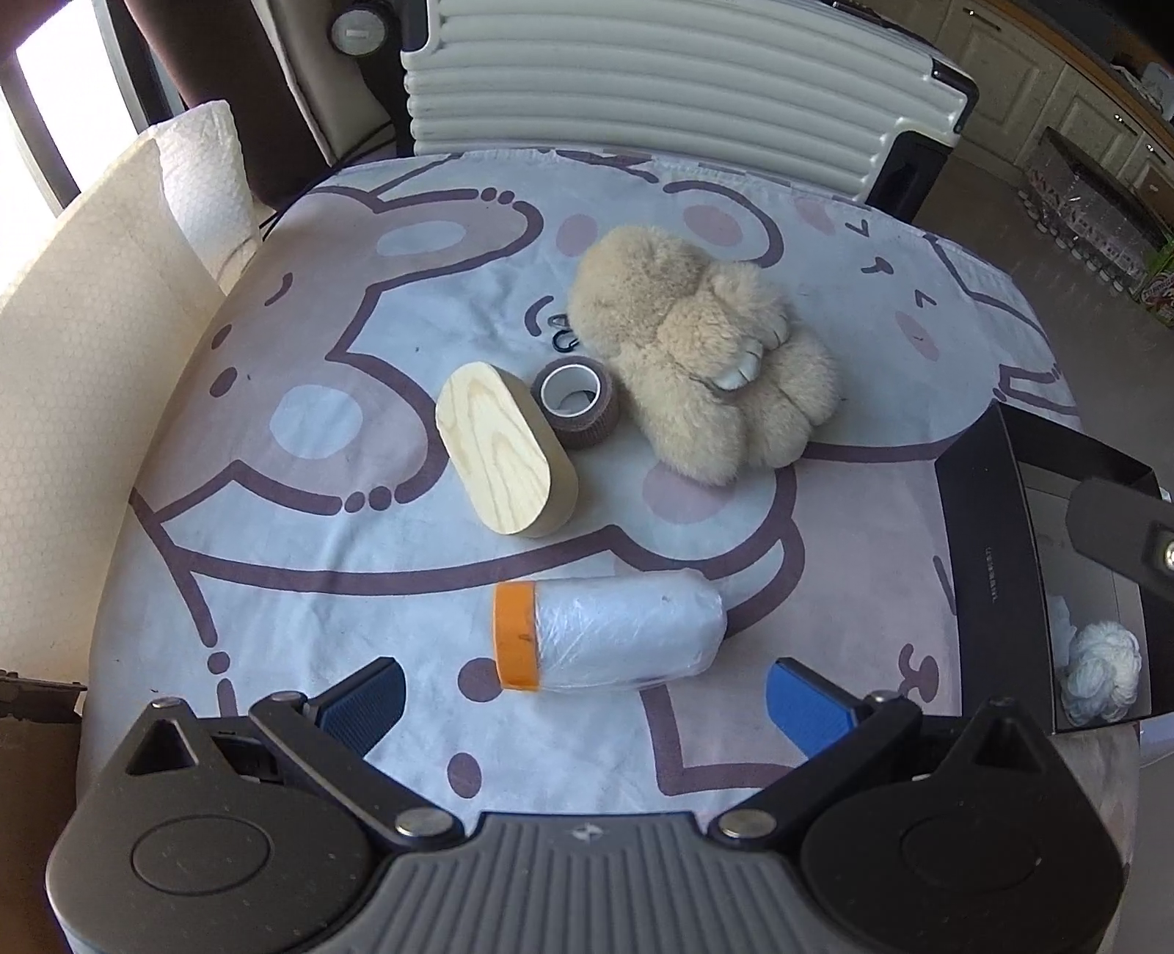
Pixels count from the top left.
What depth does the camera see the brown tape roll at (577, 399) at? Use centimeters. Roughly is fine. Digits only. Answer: 26
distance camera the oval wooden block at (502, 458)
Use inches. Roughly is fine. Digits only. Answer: 9
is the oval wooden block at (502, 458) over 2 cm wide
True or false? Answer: true
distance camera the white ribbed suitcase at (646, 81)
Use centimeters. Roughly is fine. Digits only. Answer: 32
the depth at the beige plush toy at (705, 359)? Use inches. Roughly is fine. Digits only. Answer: 9
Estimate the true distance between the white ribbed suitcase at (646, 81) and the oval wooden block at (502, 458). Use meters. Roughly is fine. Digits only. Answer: 0.34
